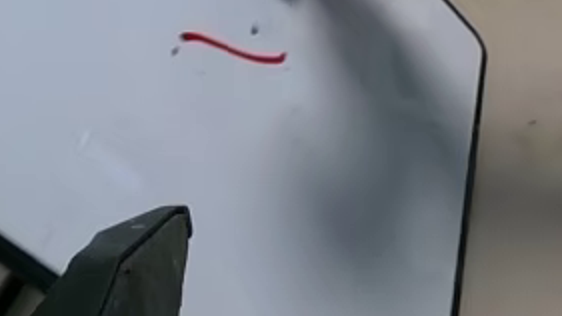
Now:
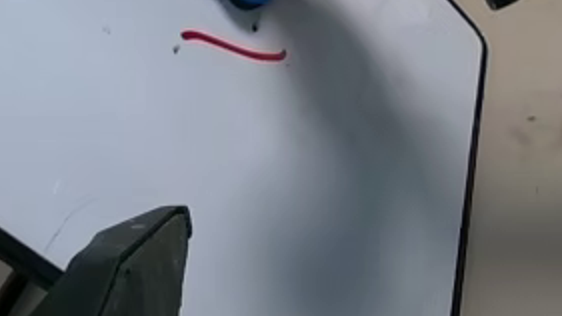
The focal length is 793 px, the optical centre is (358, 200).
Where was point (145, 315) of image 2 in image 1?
on the gripper
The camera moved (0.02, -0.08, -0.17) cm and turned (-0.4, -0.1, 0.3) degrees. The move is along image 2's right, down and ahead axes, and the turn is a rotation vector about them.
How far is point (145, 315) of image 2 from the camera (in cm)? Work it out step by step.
Match in image 1: it moves with the camera, so can't triangulate
Depth by eye ~ 9.8 cm
